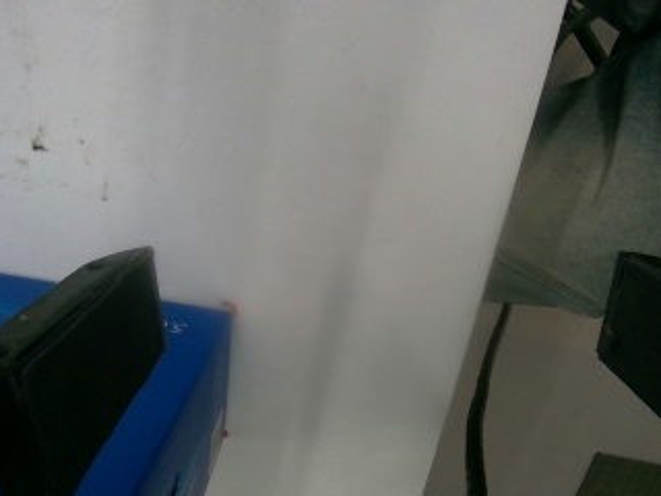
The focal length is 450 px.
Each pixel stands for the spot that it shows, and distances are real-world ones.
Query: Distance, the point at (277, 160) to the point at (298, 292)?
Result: 77 mm
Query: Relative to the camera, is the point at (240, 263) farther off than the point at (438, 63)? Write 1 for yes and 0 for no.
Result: 1
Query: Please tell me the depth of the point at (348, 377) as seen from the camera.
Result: 281 mm
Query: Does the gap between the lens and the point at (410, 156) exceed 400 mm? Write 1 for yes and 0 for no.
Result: 0
